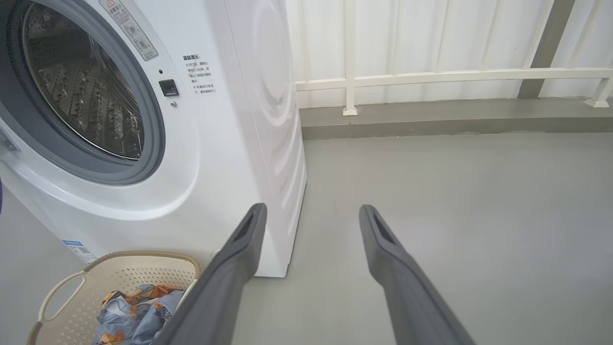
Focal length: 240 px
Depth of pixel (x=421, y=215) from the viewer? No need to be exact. Around 61 cm
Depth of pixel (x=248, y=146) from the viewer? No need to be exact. Around 32 cm
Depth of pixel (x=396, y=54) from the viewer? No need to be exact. Around 88 cm
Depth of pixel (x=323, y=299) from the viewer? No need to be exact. Around 47 cm
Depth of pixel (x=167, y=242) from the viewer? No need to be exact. Around 45 cm
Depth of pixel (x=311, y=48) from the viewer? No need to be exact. Around 90 cm
